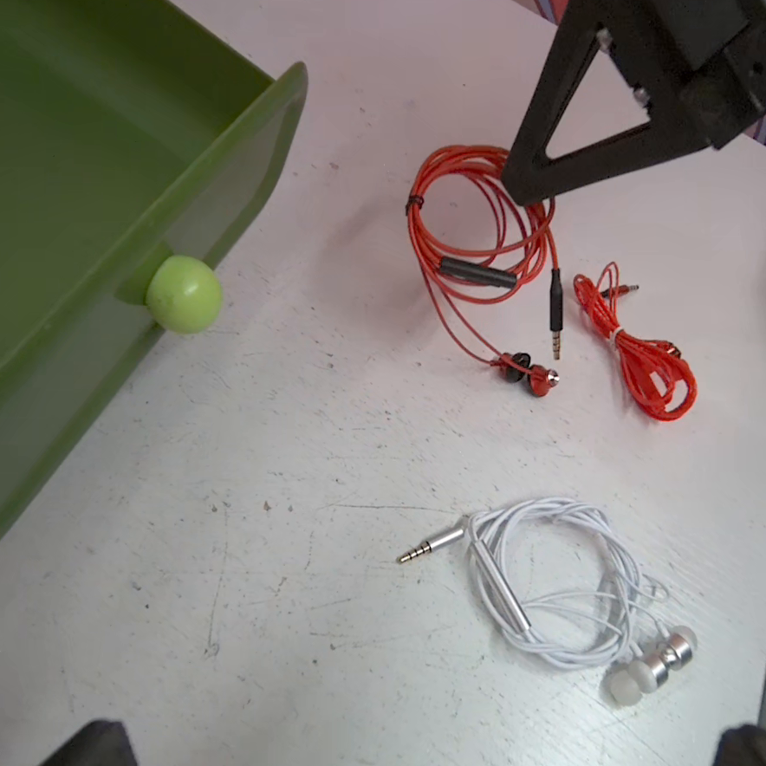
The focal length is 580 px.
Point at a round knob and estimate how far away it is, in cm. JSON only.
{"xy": [183, 295], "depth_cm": 18.2}
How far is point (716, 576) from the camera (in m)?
0.277
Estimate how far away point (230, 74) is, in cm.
23.7
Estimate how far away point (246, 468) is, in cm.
24.7
